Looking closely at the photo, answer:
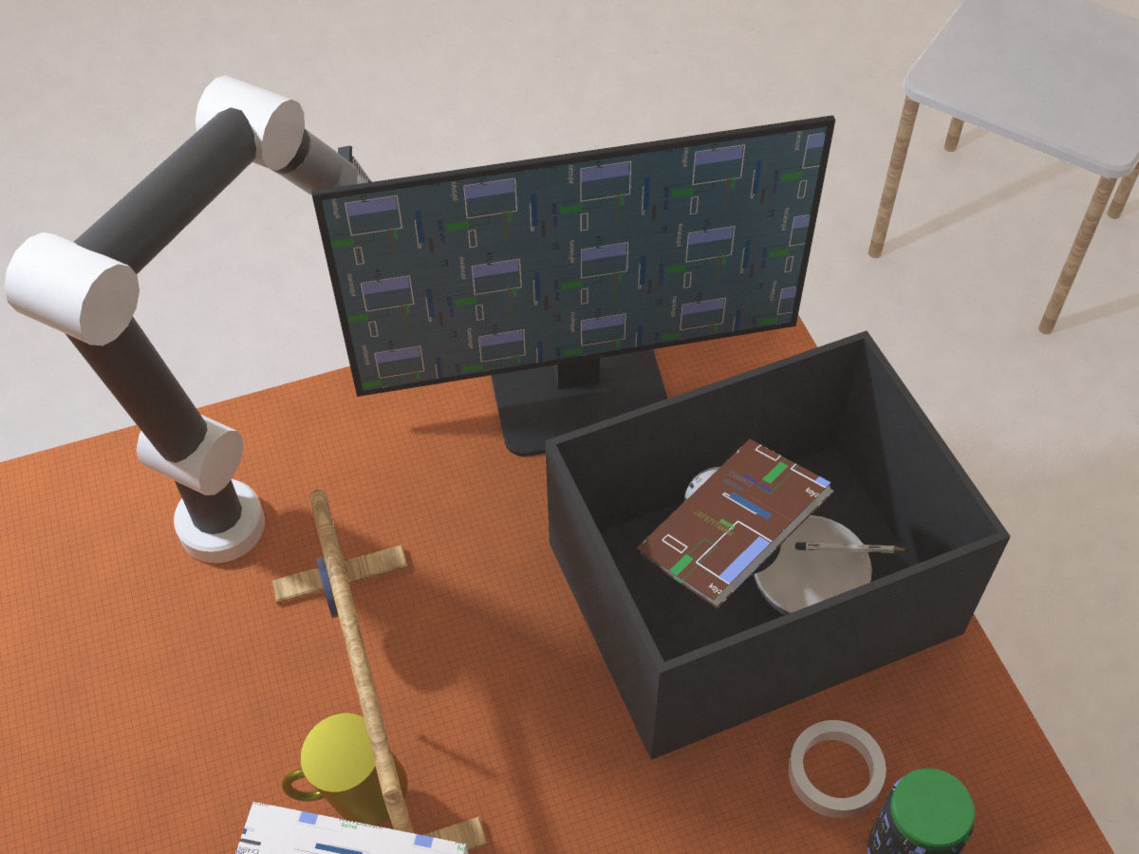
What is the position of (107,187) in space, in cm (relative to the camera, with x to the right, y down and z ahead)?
(-101.8, -52.8, 306.8)

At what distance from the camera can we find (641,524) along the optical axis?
1.710 metres

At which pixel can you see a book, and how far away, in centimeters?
[734, 522], 147.7 centimeters

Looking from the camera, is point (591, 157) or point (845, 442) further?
point (845, 442)

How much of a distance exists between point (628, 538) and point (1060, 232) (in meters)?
1.689

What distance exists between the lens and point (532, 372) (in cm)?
183.9

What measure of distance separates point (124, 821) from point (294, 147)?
75.7cm

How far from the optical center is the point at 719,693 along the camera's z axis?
57.56 inches

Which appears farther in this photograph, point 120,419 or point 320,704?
point 120,419

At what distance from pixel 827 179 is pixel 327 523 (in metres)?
1.882

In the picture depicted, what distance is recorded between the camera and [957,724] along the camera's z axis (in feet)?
5.109

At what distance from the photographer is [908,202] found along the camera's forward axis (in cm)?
301.8

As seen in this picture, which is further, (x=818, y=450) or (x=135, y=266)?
(x=818, y=450)

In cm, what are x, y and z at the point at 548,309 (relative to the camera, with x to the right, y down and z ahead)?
(-2.6, -14.1, 167.3)

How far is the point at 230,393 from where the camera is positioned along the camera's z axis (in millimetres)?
2735

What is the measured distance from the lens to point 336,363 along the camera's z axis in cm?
277.5

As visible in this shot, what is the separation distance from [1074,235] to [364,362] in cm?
186.3

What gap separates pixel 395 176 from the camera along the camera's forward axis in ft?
10.105
